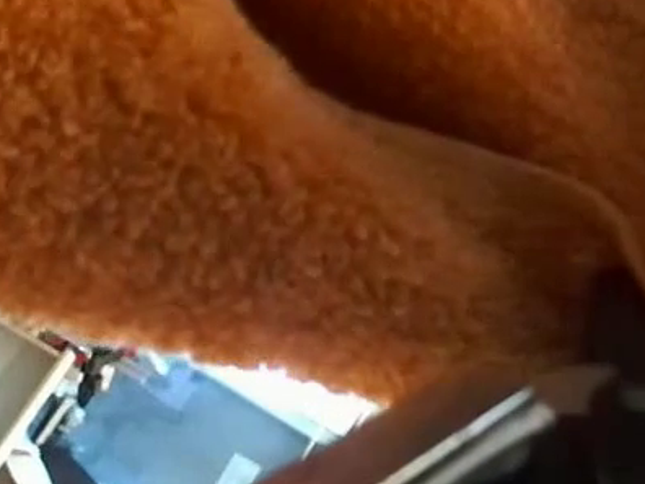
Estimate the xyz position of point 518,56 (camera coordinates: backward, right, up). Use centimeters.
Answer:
(-16.1, 2.7, 2.5)

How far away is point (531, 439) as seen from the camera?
11.4 centimetres

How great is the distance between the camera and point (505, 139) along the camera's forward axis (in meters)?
0.16

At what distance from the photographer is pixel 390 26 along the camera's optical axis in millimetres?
163

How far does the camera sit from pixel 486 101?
162 mm

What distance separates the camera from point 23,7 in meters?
0.15

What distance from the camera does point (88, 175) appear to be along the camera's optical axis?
151mm

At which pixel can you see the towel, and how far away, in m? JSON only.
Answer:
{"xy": [85, 35], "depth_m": 0.150}

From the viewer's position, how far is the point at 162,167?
15.1 centimetres

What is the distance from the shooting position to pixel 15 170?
0.498ft
